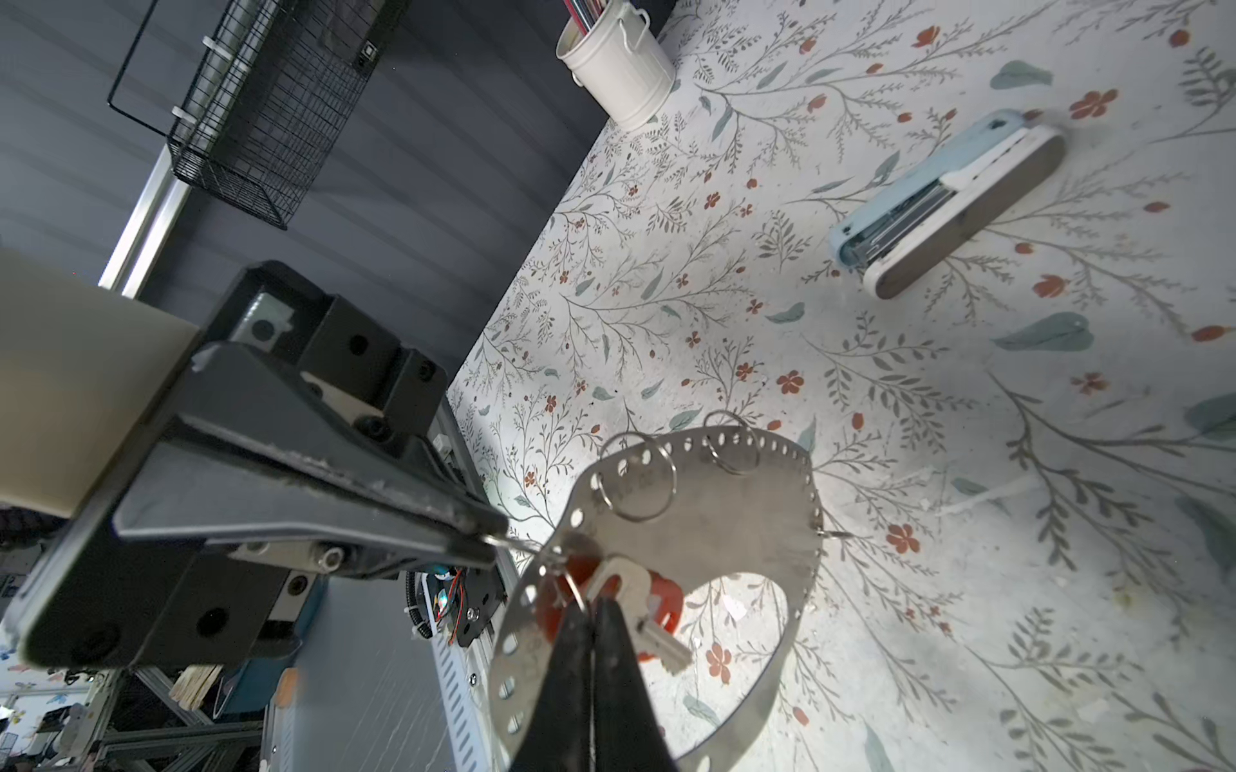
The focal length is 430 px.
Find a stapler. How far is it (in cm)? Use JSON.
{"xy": [920, 218], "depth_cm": 24.2}
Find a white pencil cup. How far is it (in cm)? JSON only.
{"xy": [620, 65], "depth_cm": 49.1}
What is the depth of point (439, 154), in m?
0.595
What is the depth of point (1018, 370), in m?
0.212
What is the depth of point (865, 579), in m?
0.225
